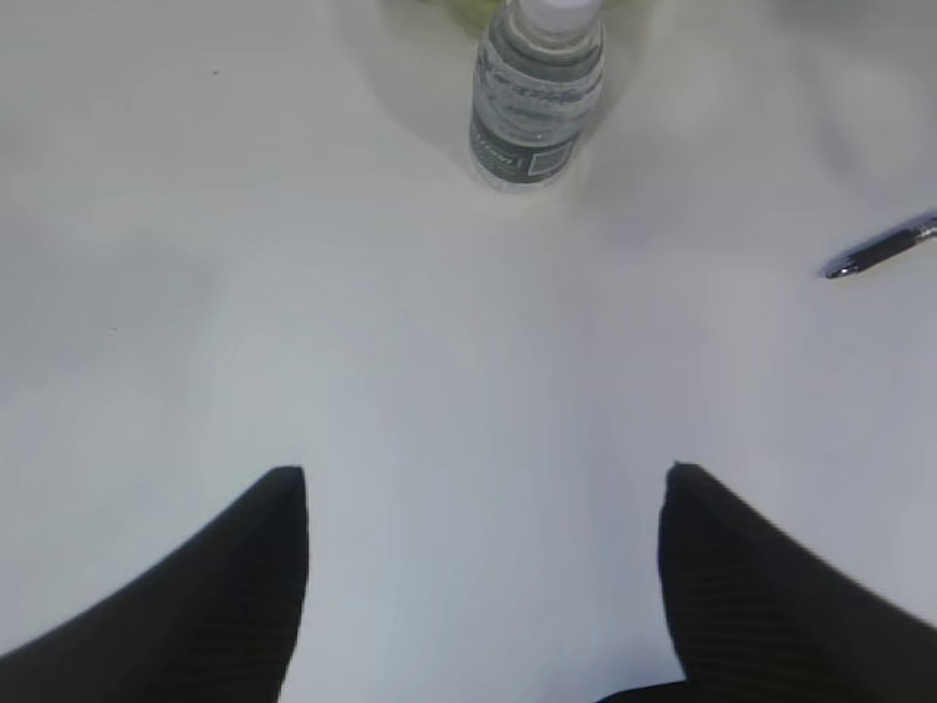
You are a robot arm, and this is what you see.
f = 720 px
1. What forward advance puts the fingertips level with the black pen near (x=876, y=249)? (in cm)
31.3 cm.
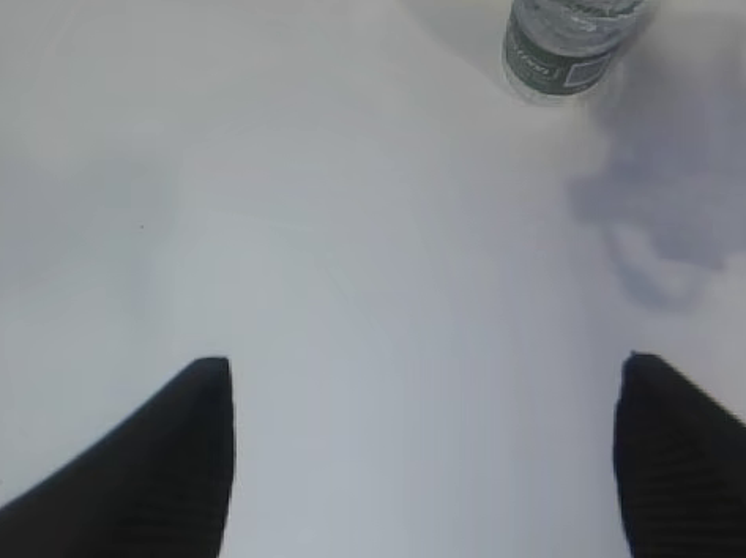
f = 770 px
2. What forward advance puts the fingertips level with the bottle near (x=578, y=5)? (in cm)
24.9 cm.
